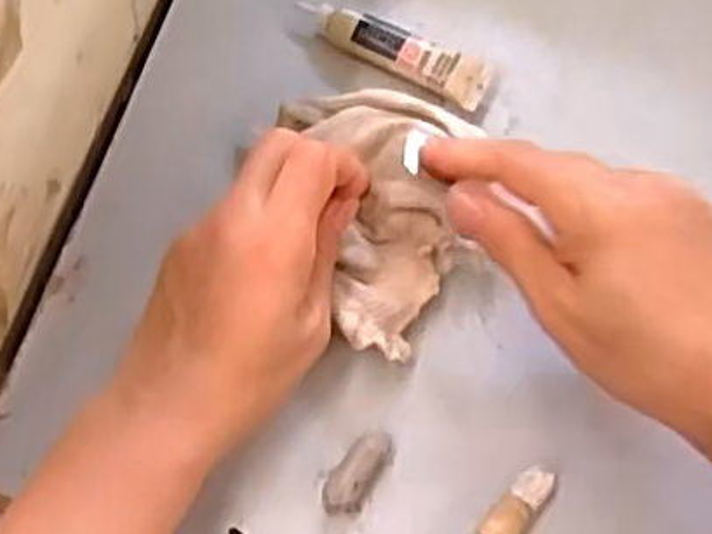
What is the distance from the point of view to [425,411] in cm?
41.2

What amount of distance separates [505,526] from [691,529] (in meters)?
0.076

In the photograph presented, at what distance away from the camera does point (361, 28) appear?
47.6cm

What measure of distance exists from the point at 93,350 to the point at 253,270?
0.086 m

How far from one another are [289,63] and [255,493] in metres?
0.200

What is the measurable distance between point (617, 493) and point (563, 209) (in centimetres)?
11.9

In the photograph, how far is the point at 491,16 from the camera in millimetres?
508

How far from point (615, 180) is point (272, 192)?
0.120 m

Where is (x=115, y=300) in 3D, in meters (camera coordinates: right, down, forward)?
(-0.097, 0.013, 0.412)

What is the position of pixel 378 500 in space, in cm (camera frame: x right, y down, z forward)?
(0.8, 8.8, 39.4)

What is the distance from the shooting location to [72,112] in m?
0.408

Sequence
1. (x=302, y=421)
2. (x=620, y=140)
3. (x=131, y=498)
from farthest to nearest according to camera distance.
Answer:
(x=620, y=140), (x=302, y=421), (x=131, y=498)

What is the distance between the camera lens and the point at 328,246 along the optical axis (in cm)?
39.2

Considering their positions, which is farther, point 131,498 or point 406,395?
point 406,395

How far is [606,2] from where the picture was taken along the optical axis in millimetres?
524

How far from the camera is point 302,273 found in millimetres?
369

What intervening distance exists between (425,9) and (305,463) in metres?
0.231

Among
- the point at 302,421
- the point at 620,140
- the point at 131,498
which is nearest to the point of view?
the point at 131,498

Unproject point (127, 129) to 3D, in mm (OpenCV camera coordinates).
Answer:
(-100, -60, 450)

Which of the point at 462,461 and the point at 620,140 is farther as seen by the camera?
the point at 620,140

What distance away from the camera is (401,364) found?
0.415 m

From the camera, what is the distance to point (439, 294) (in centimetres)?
43.5
